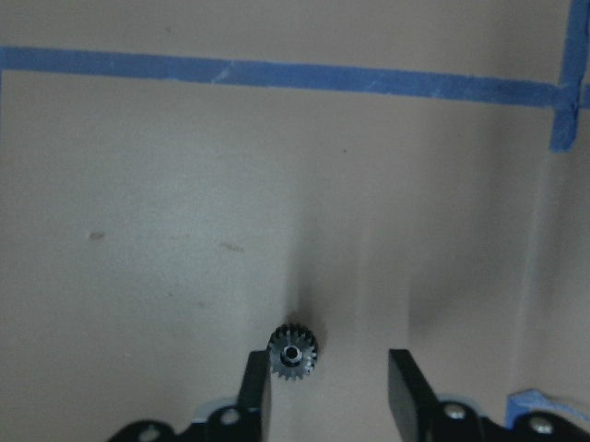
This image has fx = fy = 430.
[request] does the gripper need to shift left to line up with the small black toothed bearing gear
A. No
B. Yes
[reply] B
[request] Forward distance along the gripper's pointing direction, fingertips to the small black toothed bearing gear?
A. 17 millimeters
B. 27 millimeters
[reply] A
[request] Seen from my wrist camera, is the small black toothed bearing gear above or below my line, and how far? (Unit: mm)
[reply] up 6 millimeters
